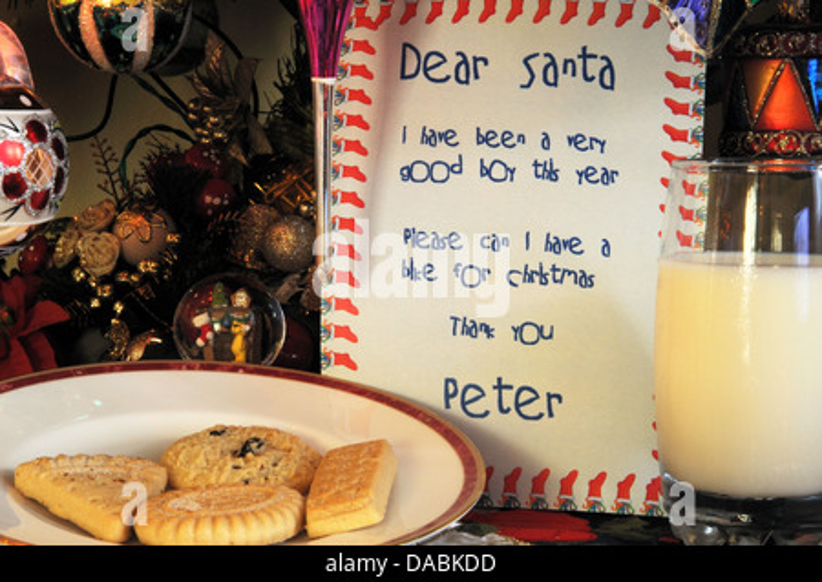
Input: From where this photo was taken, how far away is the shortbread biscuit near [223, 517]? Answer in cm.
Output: I'd estimate 55.6 cm.
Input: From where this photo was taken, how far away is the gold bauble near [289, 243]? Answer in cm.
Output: I'd estimate 72.0 cm.
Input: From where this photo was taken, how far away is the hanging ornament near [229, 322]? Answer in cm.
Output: I'd estimate 69.8 cm.
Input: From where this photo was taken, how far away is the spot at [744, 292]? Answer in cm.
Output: I'd estimate 55.6 cm.
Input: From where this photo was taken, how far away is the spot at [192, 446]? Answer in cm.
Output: I'd estimate 62.4 cm.
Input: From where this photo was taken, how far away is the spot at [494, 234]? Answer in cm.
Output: I'd estimate 64.7 cm.
